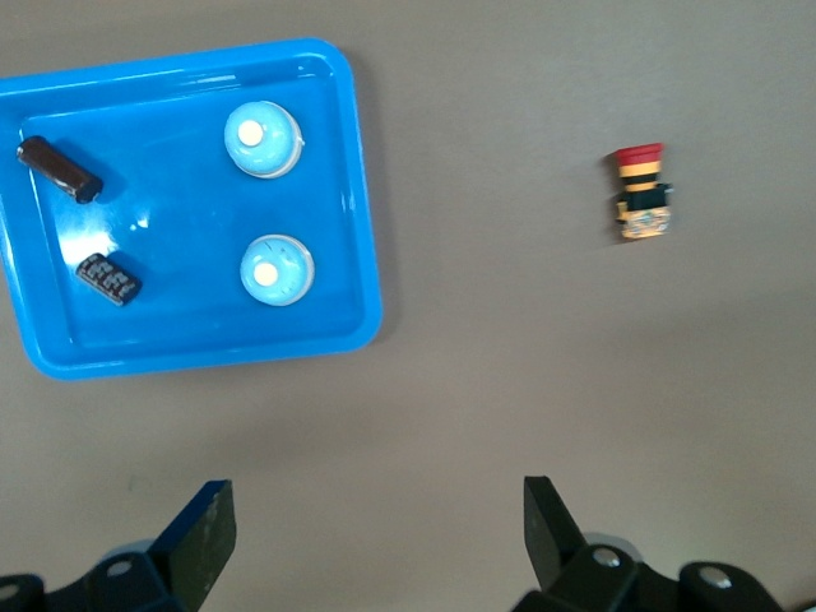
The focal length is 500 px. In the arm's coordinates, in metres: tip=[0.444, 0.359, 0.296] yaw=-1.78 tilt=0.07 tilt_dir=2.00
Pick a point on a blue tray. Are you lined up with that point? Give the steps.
Blue tray: at (176, 216)
Where the gripper would land: (415, 320)
Offset right in the image ≈ -0.218 m
Offset up in the image ≈ 0.100 m
Image right, in the arm's axes = (cos(yaw), sin(yaw)) = (cos(-1.78), sin(-1.78)) = (-0.208, -0.978)
Image up, in the arm's axes = (-sin(yaw), cos(yaw)) = (0.978, -0.208)
Move = offset right × image right + offset up × image up = -0.218 × (-0.208, -0.978) + 0.100 × (0.978, -0.208) = (0.143, 0.192) m
New position = tip + move = (0.444, 0.359) + (0.143, 0.192) = (0.587, 0.551) m
Length of the move = √(0.143² + 0.192²) = 0.239 m
Lined up (within 0.02 m)? 0.239 ≥ 0.02, so no
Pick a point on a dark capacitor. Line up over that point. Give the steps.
Dark capacitor: at (35, 152)
Where the gripper would land: (415, 320)
Offset right in the image ≈ -0.322 m
Offset up in the image ≈ 0.155 m
Image right, in the arm's axes = (cos(yaw), sin(yaw)) = (cos(-1.78), sin(-1.78)) = (-0.208, -0.978)
Image up, in the arm's axes = (-sin(yaw), cos(yaw)) = (0.978, -0.208)
Move = offset right × image right + offset up × image up = -0.322 × (-0.208, -0.978) + 0.155 × (0.978, -0.208) = (0.219, 0.283) m
New position = tip + move = (0.444, 0.359) + (0.219, 0.283) = (0.663, 0.642) m
Length of the move = √(0.219² + 0.283²) = 0.358 m
Lined up before moving (within 0.02 m)? 0.358 ≥ 0.02, so no
